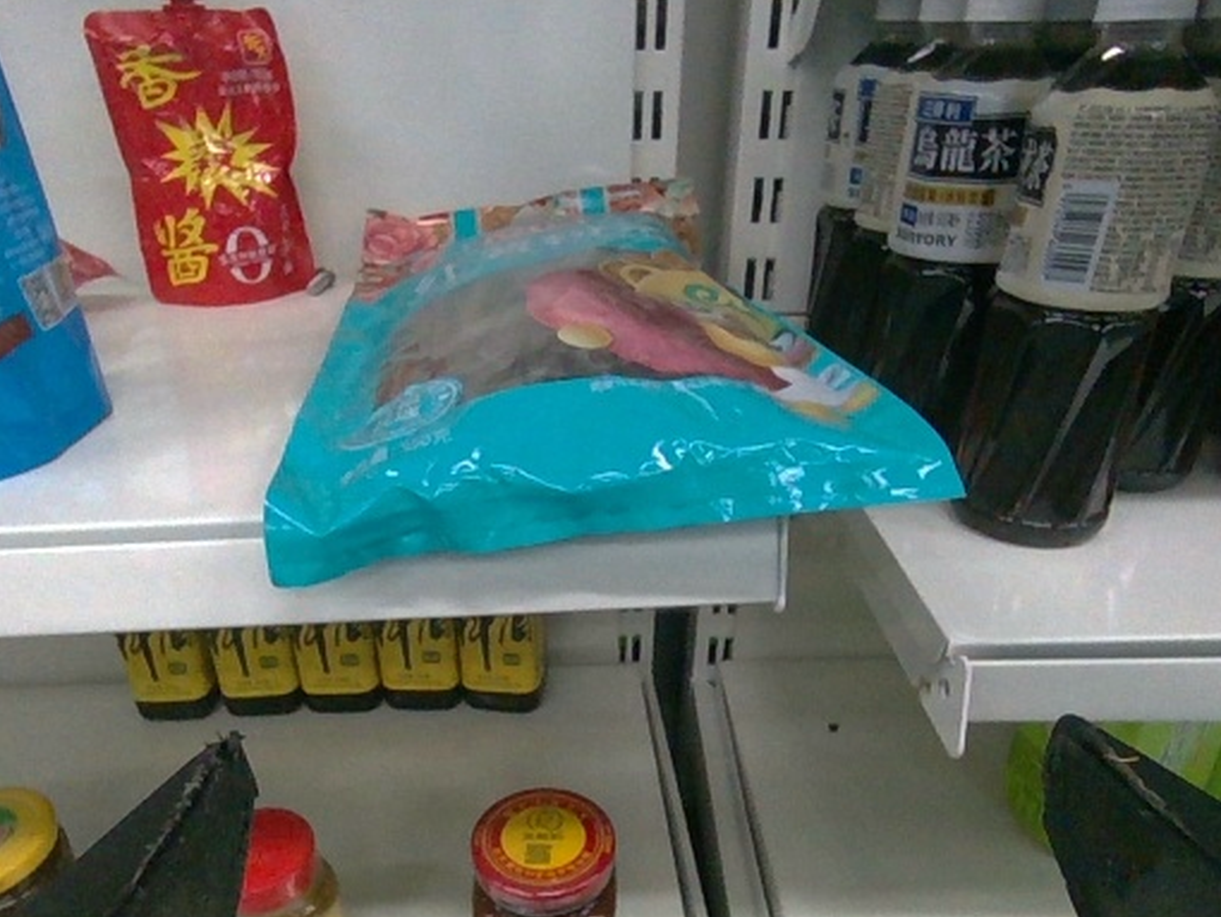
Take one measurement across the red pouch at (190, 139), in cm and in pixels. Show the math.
Actual size ≈ 9.5 cm
Endpoints: (122, 157), (293, 113)
Apparent size = √((293 - 122)² + (157 - 113)²) = 177 px
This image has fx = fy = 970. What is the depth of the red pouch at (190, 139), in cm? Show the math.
Distance from the camera = focal length × actual size / apparent size = 970 × 9.5 / 177 = 52.1 cm
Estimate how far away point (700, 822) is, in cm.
67.1
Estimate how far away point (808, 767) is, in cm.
67.8
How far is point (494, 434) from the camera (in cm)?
28.9
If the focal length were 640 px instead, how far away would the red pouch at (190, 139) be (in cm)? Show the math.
Distance from the camera = focal length × actual size / apparent size = 640 × 9.5 / 177 = 34.4 cm
